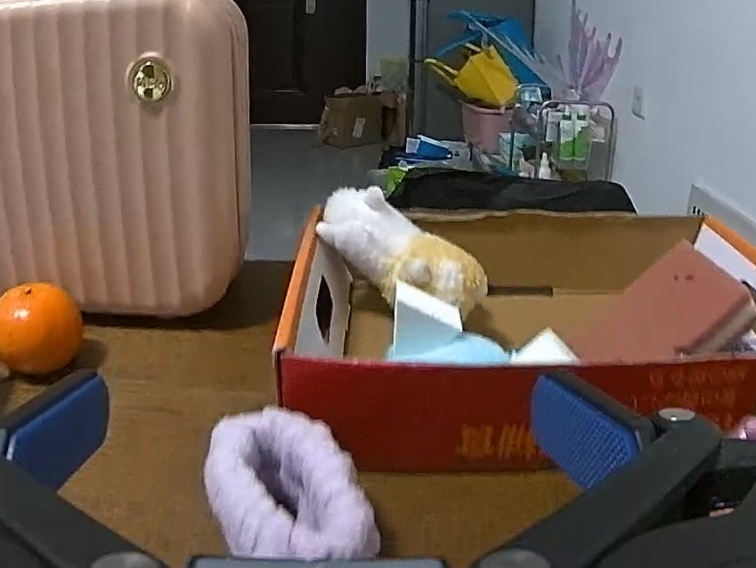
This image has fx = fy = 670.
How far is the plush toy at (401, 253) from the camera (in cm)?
45.6
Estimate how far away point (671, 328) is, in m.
0.34
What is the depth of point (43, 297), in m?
0.40
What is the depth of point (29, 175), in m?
0.43
